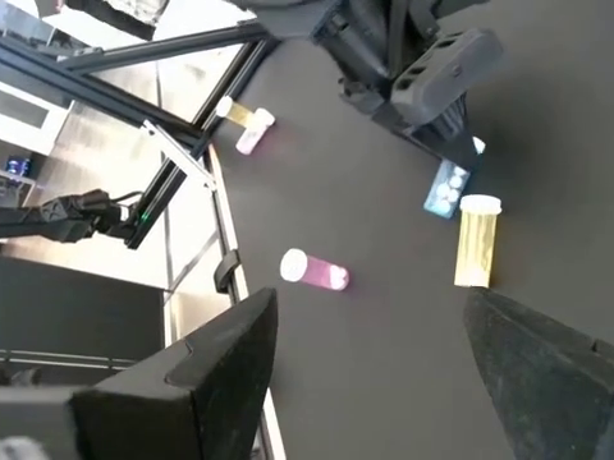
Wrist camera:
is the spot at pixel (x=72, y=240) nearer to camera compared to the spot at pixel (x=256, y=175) No
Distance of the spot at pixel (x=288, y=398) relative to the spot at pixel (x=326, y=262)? 5.5 inches or so.
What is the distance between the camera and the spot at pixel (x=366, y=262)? Around 14.6 inches.
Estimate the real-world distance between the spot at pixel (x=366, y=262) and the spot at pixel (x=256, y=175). Around 9.9 inches, point to point.
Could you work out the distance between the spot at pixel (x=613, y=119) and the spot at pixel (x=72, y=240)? It comes to 31.9 inches.
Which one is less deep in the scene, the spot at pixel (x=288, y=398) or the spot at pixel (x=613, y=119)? The spot at pixel (x=613, y=119), I think.
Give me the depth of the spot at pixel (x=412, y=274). It's 13.0 inches away.
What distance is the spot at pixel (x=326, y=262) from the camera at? Around 14.7 inches.
